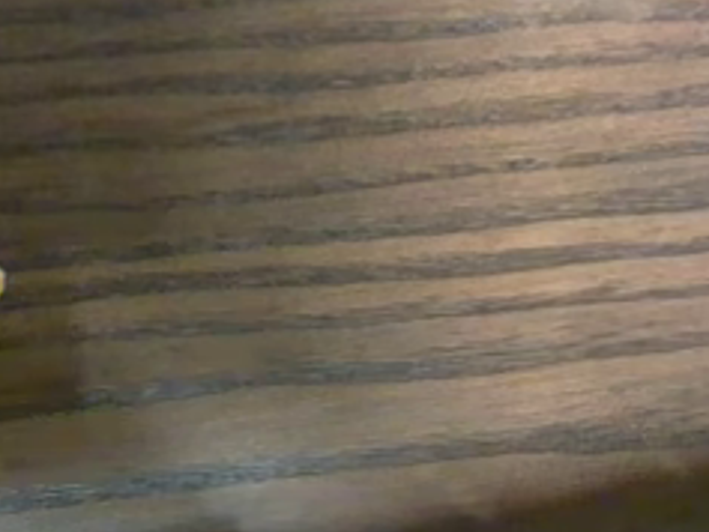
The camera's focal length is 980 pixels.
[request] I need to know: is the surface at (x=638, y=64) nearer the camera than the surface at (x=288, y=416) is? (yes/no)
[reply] No.
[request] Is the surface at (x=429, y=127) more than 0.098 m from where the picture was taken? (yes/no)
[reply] Yes.
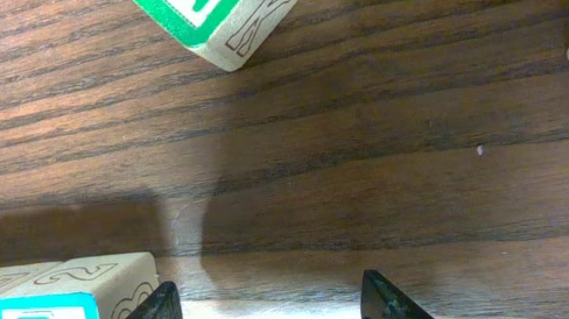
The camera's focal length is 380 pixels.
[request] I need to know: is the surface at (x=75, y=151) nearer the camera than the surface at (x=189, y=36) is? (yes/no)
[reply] No.
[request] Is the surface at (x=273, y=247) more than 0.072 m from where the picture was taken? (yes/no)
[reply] Yes.
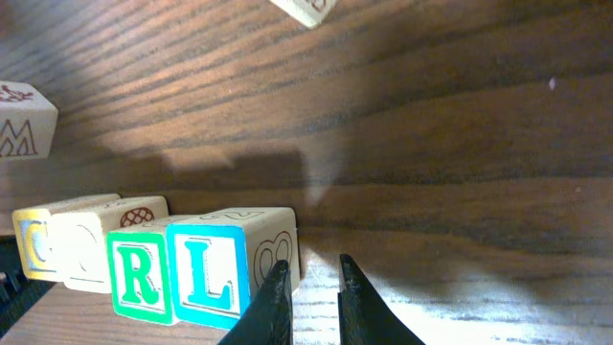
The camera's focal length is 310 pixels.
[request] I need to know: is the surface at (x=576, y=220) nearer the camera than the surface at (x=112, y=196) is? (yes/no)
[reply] Yes.
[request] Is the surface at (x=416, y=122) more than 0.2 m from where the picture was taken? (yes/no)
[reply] No.
